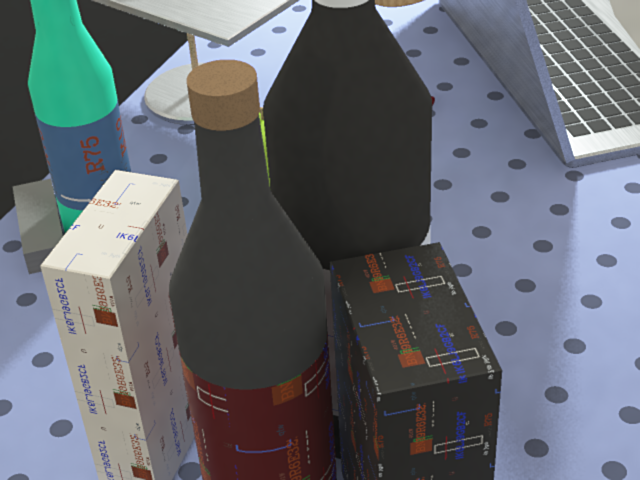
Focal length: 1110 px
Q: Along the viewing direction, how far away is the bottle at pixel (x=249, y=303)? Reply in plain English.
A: It's roughly 51.1 centimeters from the lens.
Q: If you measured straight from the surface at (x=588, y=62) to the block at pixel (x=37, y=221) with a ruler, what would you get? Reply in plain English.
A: It's about 51.3 centimeters.
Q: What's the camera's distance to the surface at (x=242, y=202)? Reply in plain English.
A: Somewhere near 49.5 centimeters.
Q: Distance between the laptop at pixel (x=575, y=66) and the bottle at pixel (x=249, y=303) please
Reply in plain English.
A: Approximately 60.2 centimeters.
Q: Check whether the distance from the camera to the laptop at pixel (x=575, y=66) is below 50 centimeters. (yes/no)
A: no
